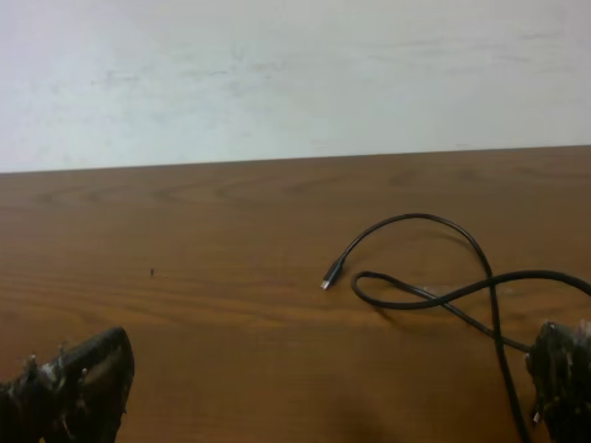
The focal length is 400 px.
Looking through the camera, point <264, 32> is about 54.5 centimetres away.
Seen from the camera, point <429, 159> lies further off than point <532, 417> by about 33.3 centimetres.
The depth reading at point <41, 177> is 70.2 centimetres.
